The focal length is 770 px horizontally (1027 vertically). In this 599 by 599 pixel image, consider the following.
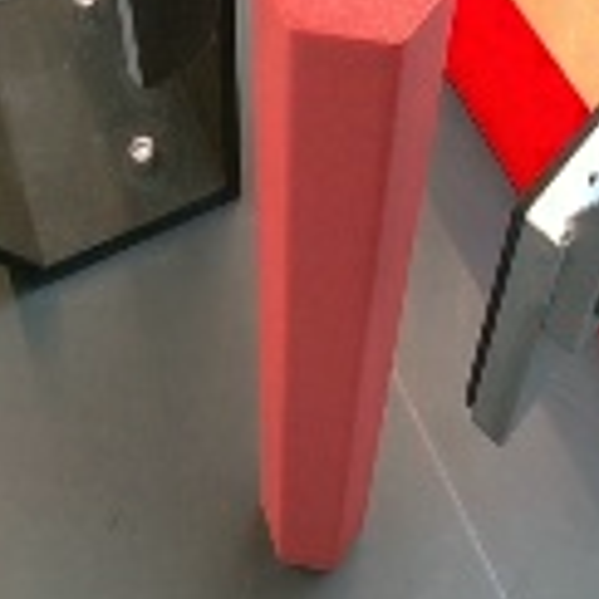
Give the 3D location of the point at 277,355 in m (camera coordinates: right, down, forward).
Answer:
(-0.005, 0.009, 0.167)

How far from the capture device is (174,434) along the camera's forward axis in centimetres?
25.0

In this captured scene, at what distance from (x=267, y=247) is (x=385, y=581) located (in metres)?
0.111

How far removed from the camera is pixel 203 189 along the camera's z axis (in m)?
0.290

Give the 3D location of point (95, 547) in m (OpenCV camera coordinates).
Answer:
(-0.063, 0.057, 0.232)

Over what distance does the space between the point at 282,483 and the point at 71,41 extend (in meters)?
0.196

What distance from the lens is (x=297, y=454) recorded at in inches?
7.35

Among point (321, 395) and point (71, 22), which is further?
point (71, 22)

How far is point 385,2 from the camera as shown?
115 millimetres

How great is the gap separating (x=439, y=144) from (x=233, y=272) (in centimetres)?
9.6

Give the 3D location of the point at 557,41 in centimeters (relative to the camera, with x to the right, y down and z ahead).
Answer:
(8.8, -6.6, 26.7)

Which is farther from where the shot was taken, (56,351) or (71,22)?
(71,22)

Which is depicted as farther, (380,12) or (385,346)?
(385,346)

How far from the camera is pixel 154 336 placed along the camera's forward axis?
0.878 ft

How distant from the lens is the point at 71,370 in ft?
0.854

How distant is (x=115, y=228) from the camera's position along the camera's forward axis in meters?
0.280

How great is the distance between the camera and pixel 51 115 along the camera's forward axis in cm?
30.5

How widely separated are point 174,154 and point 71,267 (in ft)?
0.170

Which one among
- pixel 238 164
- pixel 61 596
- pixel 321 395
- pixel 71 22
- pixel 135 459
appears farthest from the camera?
pixel 71 22

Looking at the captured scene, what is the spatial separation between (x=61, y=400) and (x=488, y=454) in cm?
14.2

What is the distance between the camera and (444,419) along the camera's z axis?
0.840 feet

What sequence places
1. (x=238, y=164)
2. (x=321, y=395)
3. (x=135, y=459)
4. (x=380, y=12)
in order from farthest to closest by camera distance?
(x=238, y=164) > (x=135, y=459) > (x=321, y=395) > (x=380, y=12)

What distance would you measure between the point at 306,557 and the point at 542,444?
8.6cm
